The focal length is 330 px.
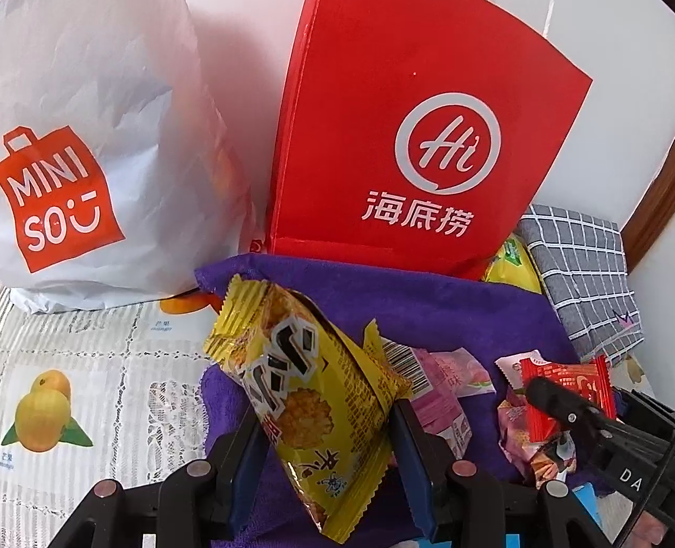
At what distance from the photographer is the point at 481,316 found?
30.8cm

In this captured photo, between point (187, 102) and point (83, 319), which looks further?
point (83, 319)

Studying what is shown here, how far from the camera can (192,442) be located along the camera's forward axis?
16.5 cm

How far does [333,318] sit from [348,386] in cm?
17.0

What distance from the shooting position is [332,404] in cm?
8.8

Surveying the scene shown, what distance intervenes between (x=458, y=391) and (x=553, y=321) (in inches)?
6.83

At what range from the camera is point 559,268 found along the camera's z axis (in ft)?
1.116

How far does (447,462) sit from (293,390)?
1.86 inches

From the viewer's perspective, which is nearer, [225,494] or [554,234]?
[225,494]

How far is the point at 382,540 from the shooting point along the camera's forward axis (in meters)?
0.122

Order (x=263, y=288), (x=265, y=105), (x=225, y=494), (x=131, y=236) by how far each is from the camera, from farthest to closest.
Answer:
(x=265, y=105) → (x=131, y=236) → (x=263, y=288) → (x=225, y=494)

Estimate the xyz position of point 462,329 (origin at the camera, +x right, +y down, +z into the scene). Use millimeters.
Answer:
(120, 50, 292)

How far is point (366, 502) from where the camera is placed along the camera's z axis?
9.1 cm

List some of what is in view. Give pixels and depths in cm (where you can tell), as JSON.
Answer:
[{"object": "white MINISO bag", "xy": [72, 159]}, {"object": "yellow snack packet", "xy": [304, 396], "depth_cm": 8.5}, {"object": "red paper bag", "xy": [410, 132], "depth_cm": 20.2}, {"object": "red packet", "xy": [573, 385], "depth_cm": 15.2}, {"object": "fruit-print tablecloth", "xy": [72, 380], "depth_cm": 16.6}, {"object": "purple towel", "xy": [468, 301], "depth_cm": 30.3}]

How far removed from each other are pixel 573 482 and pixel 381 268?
9.68 inches

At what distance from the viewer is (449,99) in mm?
185

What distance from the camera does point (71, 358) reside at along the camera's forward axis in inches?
6.97

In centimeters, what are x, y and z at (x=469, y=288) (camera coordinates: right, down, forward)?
(12.9, 1.1, 29.8)
